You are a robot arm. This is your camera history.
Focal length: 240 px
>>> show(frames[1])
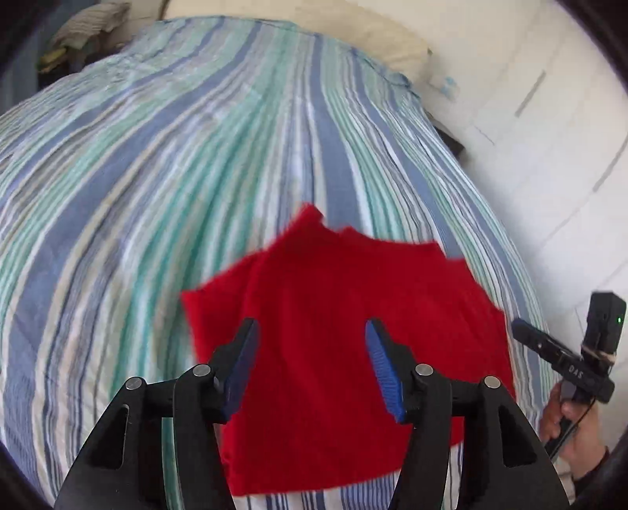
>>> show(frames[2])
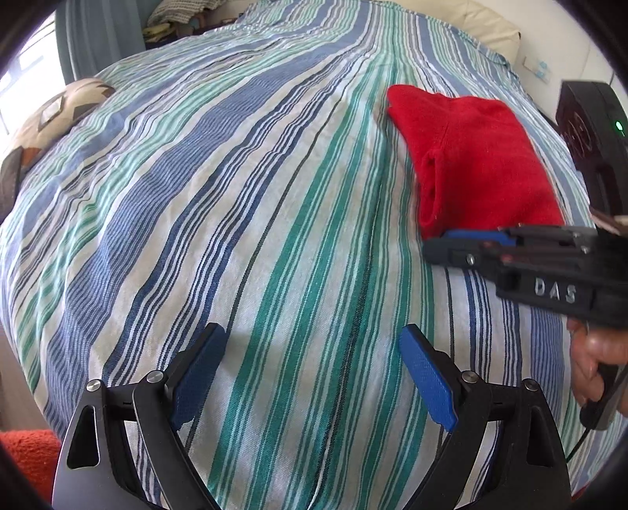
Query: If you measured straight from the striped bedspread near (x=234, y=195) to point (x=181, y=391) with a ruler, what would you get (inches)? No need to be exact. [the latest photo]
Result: My estimate is 5 inches.
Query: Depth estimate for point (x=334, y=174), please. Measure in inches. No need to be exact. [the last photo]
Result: 7 inches, roughly.
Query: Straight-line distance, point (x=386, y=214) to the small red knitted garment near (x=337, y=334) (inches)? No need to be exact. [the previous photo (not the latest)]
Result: approx 8 inches
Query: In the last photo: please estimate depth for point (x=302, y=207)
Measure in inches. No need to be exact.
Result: The camera is 6 inches from point (x=302, y=207).
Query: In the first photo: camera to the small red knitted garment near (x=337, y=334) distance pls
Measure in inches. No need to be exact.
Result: Roughly 8 inches from the viewpoint.
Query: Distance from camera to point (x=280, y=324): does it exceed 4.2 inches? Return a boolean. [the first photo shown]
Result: True
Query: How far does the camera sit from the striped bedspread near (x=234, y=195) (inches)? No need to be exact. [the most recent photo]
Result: 6 inches from the camera.
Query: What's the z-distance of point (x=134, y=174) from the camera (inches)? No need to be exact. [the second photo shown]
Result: 6 inches, roughly.
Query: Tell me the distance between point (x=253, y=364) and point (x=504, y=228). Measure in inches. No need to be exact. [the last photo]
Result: Roughly 7 inches in a straight line.
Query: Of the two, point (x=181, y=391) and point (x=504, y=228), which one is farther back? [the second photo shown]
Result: It's point (x=504, y=228).
